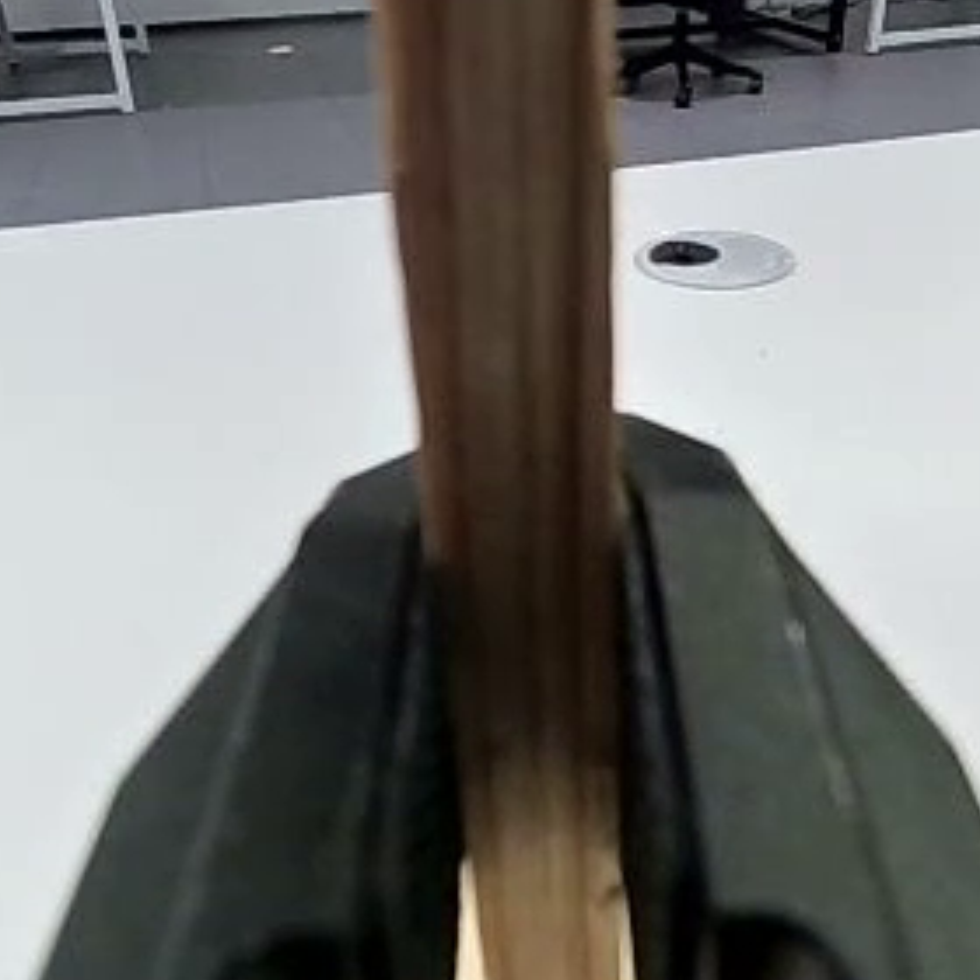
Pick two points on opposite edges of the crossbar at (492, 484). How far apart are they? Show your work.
Actual span ≈ 1.3 cm
Edges: (421, 491), (620, 473)
Span in the image = sqrt((620 - 421)^2 + (491 - 473)^2) = 200 px
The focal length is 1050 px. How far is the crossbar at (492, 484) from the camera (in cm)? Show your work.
Distance from the camera = focal length * actual span / span in the image = 1050 * 1.3 / 200 = 6.8 cm
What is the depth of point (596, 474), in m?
0.07
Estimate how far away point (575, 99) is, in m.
0.06
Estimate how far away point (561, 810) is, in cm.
7.6
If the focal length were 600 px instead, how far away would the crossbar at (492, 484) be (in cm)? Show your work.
Distance from the camera = focal length * actual span / span in the image = 600 * 1.3 / 200 = 3.9 cm
